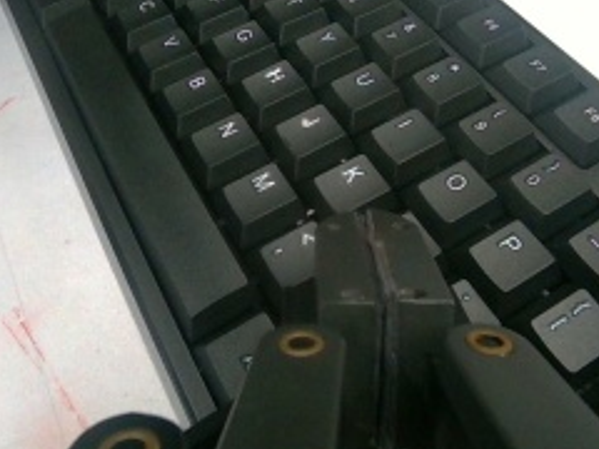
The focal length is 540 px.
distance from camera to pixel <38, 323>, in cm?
Pixel <38, 323> sits about 13.4 centimetres away.
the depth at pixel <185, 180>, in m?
Depth: 0.131 metres.
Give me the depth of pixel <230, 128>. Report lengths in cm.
Looks like 13.6 centimetres.
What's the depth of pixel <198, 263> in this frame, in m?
I'd say 0.120 metres.
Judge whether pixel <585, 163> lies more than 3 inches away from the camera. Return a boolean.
true
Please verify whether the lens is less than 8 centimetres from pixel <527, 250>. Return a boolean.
false
